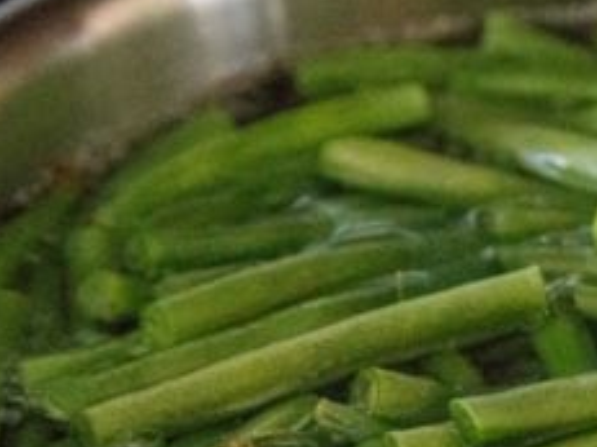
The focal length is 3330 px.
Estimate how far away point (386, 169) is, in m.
0.545
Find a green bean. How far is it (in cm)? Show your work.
Pixel: (316, 357)
Opposite edges: (78, 430), (544, 285)
Apparent size = √((544 - 78)² + (430 - 285)²) = 488 px
Real size ≈ 7.2 cm
Distance = focal length × real size / apparent size = 3330 × 7.2 / 488 = 49.1 cm
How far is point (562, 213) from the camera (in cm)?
52.9
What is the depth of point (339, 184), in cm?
55.1
